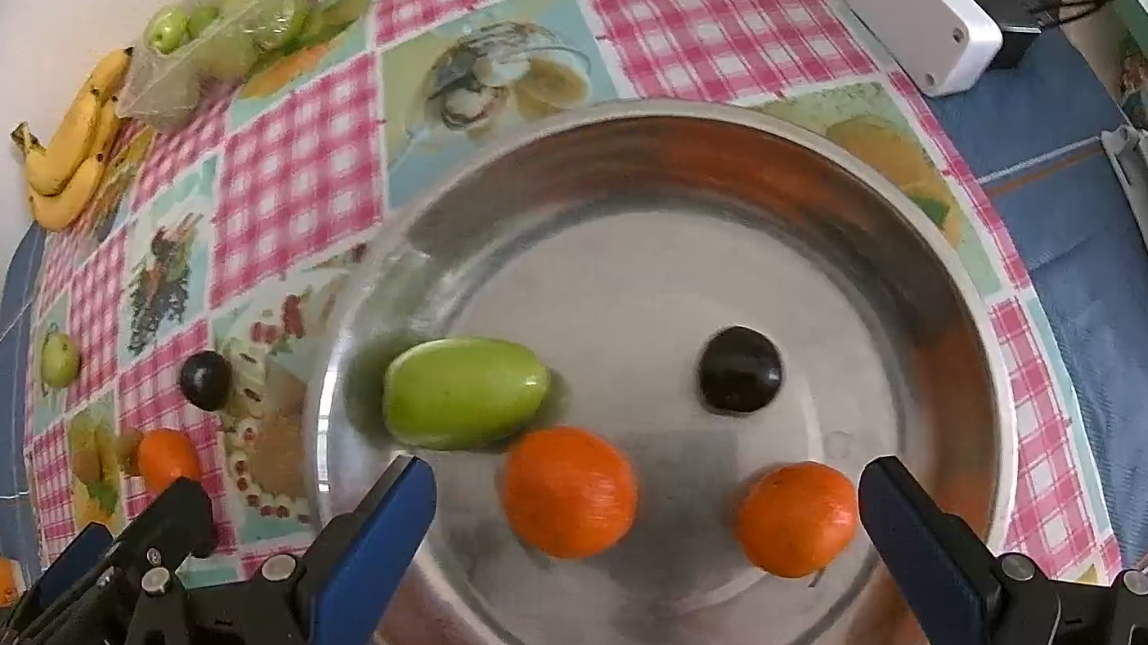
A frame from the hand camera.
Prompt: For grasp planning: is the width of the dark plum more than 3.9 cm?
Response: No.

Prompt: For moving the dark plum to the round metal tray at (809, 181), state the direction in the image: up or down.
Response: Up.

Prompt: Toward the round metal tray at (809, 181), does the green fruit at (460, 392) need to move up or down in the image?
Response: Up.

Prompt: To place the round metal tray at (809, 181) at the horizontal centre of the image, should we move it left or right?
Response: Left.

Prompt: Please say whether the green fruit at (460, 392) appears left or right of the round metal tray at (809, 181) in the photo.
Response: Left.

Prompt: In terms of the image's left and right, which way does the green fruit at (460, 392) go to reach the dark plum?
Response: Right.

